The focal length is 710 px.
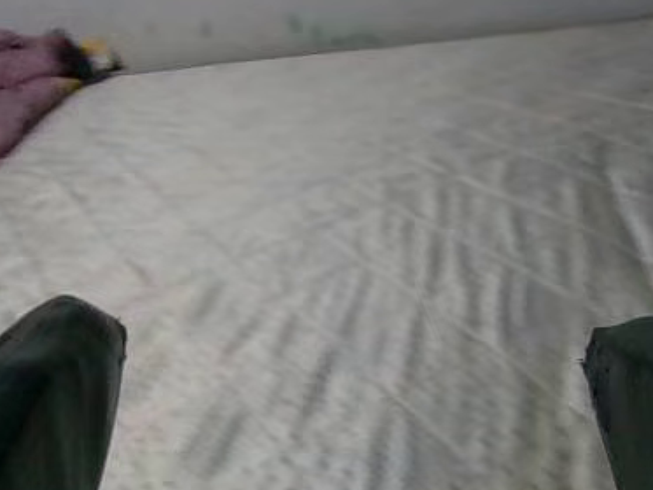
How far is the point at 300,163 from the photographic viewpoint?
0.967 meters

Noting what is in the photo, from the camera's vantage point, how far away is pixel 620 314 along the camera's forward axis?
59.5 cm

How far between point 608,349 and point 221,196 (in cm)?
84.5

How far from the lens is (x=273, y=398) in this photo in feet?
1.877

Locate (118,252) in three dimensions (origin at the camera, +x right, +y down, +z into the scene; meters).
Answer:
(-0.248, 0.011, 0.840)

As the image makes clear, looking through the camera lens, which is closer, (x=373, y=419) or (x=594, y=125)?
(x=373, y=419)

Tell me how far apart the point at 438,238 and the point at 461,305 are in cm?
11.7

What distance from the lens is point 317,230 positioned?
80.2cm

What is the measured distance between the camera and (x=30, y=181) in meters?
1.094

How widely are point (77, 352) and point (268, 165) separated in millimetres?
907

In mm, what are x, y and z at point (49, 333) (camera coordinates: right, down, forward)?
(-32, 10, 82)

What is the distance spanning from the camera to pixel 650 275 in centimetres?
63.2

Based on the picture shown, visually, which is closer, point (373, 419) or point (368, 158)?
point (373, 419)

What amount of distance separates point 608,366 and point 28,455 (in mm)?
73

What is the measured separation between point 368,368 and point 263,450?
0.376 feet

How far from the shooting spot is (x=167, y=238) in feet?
2.772

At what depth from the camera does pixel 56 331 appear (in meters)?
0.083

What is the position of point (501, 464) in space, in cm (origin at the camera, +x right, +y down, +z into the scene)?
(11.9, 15.0, 47.9)

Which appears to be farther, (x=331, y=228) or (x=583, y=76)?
(x=583, y=76)

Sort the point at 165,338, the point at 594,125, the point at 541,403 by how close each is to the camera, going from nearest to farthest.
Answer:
the point at 541,403
the point at 165,338
the point at 594,125

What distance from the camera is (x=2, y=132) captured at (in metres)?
1.243

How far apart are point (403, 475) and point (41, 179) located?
824 mm

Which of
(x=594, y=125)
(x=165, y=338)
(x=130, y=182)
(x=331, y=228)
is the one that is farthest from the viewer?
(x=130, y=182)
